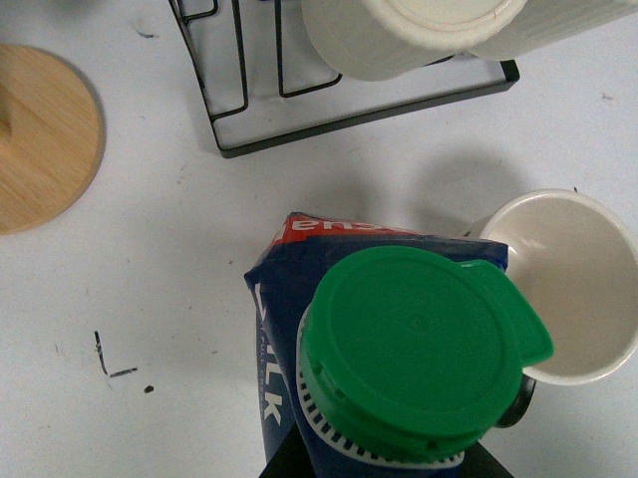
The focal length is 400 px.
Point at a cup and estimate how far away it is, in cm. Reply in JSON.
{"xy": [572, 268], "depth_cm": 23.4}
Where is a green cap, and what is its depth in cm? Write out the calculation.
Position in the image: (420, 341)
Endpoints: (325, 275), (500, 416)
Size in pixels = √((500 - 325)² + (416 - 275)²) = 225 px
Real size ≈ 3.0 cm
Distance = focal length × real size / size in pixels = 400 × 3.0 / 225 = 5.3 cm
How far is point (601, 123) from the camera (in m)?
0.304
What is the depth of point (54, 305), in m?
0.247
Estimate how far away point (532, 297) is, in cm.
26.0
